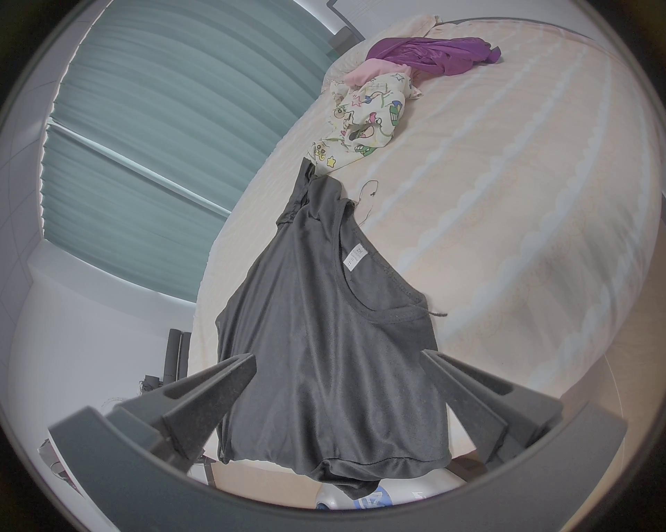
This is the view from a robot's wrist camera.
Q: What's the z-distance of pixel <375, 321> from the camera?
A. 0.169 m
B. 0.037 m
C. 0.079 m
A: A. 0.169 m
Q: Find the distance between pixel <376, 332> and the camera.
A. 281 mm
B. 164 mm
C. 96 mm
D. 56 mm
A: B. 164 mm
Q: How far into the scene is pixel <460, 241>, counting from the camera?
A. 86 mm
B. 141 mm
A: B. 141 mm
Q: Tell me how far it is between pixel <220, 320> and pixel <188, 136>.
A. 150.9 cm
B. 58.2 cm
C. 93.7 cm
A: A. 150.9 cm
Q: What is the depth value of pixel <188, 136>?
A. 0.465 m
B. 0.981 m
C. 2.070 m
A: B. 0.981 m
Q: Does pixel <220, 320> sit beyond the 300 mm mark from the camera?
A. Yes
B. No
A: A. Yes
